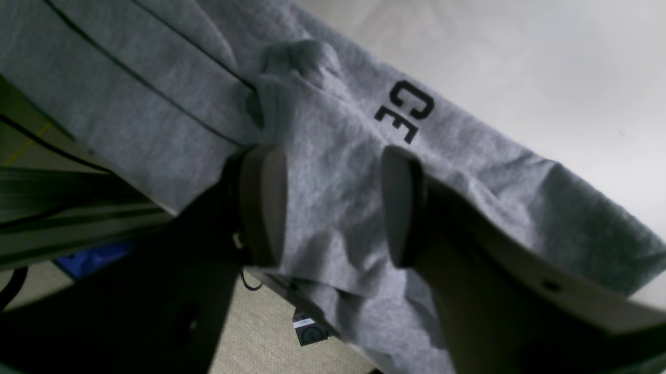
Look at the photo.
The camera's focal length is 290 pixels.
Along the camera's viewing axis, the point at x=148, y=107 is 23 cm out.
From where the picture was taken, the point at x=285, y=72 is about 22 cm away.
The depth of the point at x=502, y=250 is 6 cm.
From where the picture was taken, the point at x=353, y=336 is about 21 cm away.
